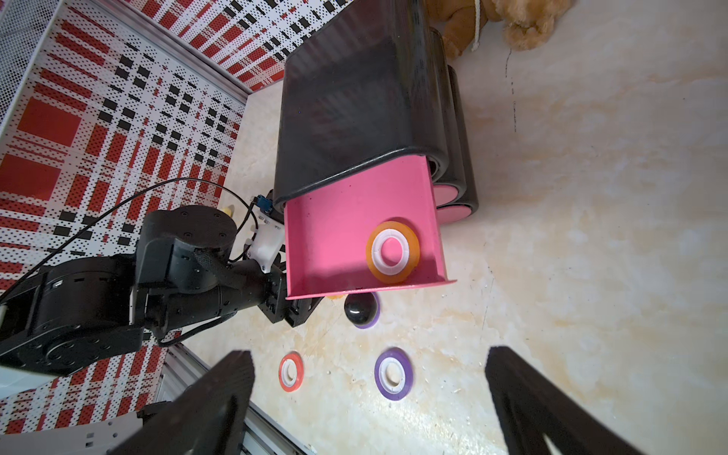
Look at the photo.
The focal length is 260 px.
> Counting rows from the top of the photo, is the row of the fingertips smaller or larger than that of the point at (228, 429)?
smaller
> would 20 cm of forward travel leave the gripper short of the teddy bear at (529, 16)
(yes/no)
yes
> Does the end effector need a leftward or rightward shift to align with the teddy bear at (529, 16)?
right
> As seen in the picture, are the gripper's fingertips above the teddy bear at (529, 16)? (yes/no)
no
